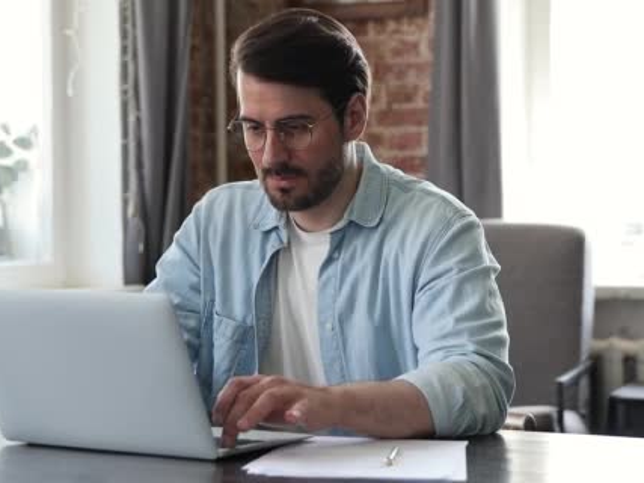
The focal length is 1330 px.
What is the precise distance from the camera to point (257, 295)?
89.1 inches

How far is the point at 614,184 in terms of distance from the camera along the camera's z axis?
4678 mm

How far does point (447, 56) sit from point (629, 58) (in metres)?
0.70

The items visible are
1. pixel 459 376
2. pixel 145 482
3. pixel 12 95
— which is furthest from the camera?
pixel 12 95

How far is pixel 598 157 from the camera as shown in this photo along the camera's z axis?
4691mm

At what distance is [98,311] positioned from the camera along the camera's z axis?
1.65 metres

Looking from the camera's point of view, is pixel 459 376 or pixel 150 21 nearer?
pixel 459 376

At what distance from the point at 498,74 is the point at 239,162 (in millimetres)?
1074

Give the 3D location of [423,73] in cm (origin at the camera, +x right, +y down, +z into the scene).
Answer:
(36, -60, 476)

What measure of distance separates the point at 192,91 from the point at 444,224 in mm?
2578

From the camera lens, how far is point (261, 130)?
2148 millimetres

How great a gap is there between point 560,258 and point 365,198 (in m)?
1.63

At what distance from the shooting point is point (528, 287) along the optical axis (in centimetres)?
376

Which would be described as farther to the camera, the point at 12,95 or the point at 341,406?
the point at 12,95

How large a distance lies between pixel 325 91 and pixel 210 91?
8.48ft

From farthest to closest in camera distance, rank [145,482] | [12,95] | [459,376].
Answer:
[12,95] > [459,376] > [145,482]

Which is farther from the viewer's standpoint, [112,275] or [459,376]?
[112,275]

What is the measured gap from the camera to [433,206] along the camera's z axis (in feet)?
7.19

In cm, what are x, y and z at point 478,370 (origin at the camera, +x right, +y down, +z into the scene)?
(23, 19, 194)

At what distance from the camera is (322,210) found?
89.5 inches

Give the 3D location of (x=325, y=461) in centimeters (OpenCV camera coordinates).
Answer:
(0, 27, 166)

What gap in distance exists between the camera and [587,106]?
15.4 ft

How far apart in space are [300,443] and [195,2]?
9.99 ft
